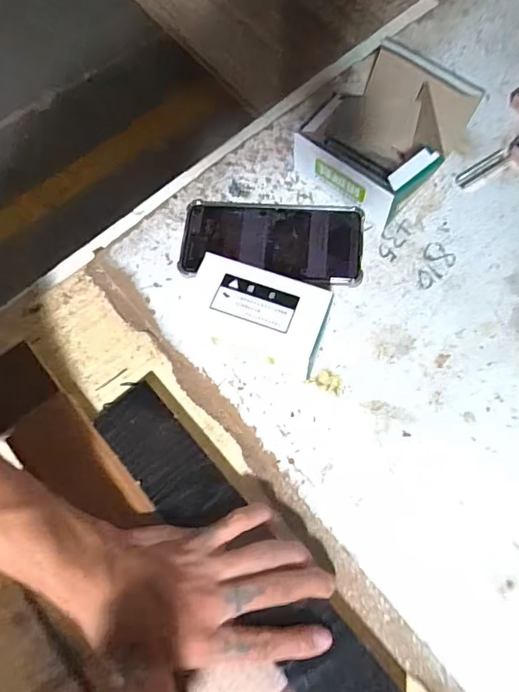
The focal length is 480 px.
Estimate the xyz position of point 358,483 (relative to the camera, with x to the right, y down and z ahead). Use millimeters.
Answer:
(78, 108, 373)

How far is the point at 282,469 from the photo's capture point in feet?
1.242

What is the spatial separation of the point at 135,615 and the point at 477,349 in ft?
1.072

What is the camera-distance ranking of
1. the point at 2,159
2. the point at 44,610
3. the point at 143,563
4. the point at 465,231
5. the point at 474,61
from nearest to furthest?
the point at 143,563 < the point at 44,610 < the point at 465,231 < the point at 474,61 < the point at 2,159

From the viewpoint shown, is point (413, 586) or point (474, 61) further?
point (474, 61)

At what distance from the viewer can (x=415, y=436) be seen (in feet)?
1.253

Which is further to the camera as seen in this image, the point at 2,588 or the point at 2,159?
the point at 2,159

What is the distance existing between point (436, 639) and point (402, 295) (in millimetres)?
269

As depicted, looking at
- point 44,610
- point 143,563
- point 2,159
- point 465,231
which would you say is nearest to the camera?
point 143,563

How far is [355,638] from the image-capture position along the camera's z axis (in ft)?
1.068

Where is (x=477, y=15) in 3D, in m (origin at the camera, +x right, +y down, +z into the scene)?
(0.246, -0.373, 0.546)

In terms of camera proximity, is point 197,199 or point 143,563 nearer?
point 143,563

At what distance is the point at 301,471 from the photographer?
1.238 feet

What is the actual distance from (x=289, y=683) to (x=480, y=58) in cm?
61.9

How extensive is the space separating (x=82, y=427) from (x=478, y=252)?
37.7 cm

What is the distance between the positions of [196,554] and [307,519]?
3.56 inches

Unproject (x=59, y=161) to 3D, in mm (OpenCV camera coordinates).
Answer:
(-728, -670, 1783)

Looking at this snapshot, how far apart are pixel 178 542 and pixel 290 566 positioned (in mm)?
78

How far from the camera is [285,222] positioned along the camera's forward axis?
45.2 cm

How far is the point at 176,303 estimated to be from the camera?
17.11 inches

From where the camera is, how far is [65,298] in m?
0.446

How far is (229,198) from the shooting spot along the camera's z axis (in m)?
0.476

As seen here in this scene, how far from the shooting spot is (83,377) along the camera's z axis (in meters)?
0.418
